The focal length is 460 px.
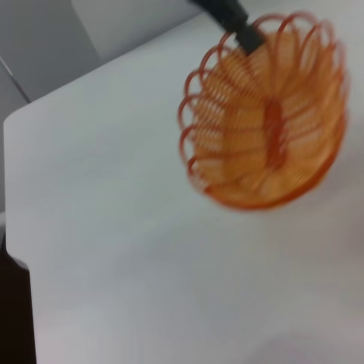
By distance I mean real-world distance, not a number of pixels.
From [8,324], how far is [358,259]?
0.679m

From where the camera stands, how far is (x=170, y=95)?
627 millimetres

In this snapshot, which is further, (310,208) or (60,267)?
(60,267)

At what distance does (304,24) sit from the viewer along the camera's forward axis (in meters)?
0.625

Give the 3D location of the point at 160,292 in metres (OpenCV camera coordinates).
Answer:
(-0.017, 0.087, 0.363)

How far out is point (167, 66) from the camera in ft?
2.328

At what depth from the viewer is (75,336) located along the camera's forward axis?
14.28 inches

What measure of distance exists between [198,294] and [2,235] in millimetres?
677

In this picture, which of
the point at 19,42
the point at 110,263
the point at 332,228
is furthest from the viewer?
the point at 19,42

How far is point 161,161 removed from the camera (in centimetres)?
50.7

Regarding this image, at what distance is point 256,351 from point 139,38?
0.655m

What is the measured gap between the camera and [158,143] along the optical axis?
54.1 centimetres

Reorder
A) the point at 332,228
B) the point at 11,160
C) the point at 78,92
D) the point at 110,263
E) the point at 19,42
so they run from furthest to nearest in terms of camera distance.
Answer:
the point at 19,42 → the point at 78,92 → the point at 11,160 → the point at 110,263 → the point at 332,228

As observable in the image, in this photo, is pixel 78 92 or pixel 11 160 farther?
pixel 78 92

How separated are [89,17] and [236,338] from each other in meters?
0.636

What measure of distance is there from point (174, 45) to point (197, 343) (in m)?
0.566

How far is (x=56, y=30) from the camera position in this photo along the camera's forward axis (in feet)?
2.701

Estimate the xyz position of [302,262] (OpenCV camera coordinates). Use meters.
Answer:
(0.087, 0.059, 0.331)

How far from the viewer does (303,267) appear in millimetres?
327

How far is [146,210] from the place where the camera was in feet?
1.476

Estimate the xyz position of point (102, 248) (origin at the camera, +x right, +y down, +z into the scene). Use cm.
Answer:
(-7.4, 6.3, 43.2)

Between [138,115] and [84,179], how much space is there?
0.419 feet

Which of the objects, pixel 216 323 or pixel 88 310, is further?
pixel 88 310
